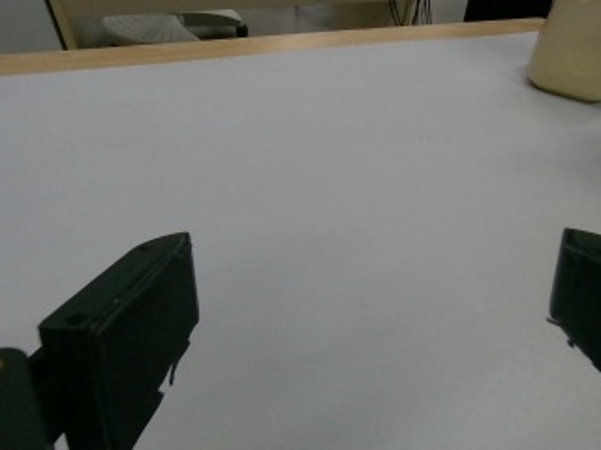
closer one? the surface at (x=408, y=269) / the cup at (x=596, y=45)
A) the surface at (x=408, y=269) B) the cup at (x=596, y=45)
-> A) the surface at (x=408, y=269)
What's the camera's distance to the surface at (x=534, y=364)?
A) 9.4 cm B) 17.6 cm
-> B) 17.6 cm
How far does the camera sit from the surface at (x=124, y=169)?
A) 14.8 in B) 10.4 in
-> B) 10.4 in
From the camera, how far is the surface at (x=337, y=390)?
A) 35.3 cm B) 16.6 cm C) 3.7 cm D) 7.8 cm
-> B) 16.6 cm
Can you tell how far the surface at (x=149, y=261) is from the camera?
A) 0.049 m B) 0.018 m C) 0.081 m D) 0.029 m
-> C) 0.081 m
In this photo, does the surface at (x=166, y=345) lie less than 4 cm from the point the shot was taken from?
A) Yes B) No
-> B) No
